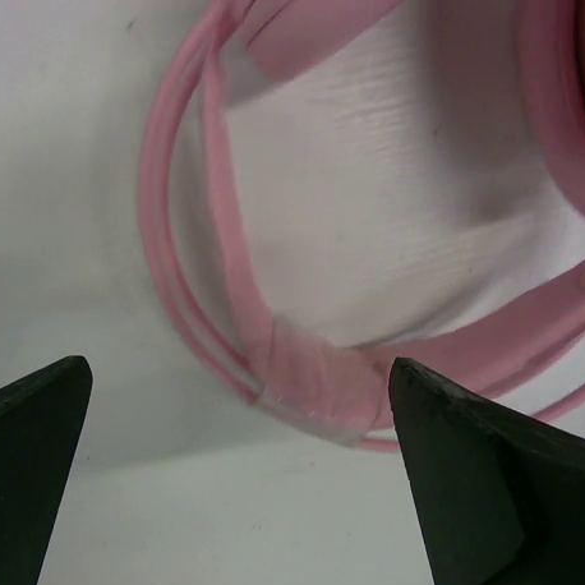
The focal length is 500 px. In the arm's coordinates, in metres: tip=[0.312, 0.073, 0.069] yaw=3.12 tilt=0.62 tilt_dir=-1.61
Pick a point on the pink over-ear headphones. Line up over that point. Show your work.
Pink over-ear headphones: pixel (572, 114)
Spot straight below the gripper: (241, 308)
Offset right in the image ≈ 0.113 m
Offset up in the image ≈ 0.075 m
Image right, in the arm's axes = (cos(yaw), sin(yaw)) = (cos(3.12), sin(3.12)) = (-1.000, 0.022)
Image up, in the arm's axes = (-sin(yaw), cos(yaw)) = (-0.022, -1.000)
Move = offset right × image right + offset up × image up = 0.113 × (-1.000, 0.022) + 0.075 × (-0.022, -1.000) = (-0.115, -0.073) m
New position = tip + move = (0.312, 0.073) + (-0.115, -0.073) = (0.197, 0.000) m
Length of the move = √((-0.115)² + (-0.073)²) = 0.136 m
Lined up already (within 0.02 m)? 0.136 ≥ 0.02, so no
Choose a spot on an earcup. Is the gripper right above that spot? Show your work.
Earcup: pixel (291, 35)
Spot straight below the gripper: (241, 308)
Offset right in the image ≈ 0.021 m
Offset up in the image ≈ 0.106 m
Image right, in the arm's axes = (cos(yaw), sin(yaw)) = (cos(3.12), sin(3.12)) = (-1.000, 0.022)
Image up, in the arm's axes = (-sin(yaw), cos(yaw)) = (-0.022, -1.000)
Move = offset right × image right + offset up × image up = 0.021 × (-1.000, 0.022) + 0.106 × (-0.022, -1.000) = (-0.023, -0.106) m
New position = tip + move = (0.312, 0.073) + (-0.023, -0.106) = (0.289, -0.033) m
Length of the move = √((-0.023)² + (-0.106)²) = 0.108 m
Lined up (within 0.02 m)? 0.108 ≥ 0.02, so no
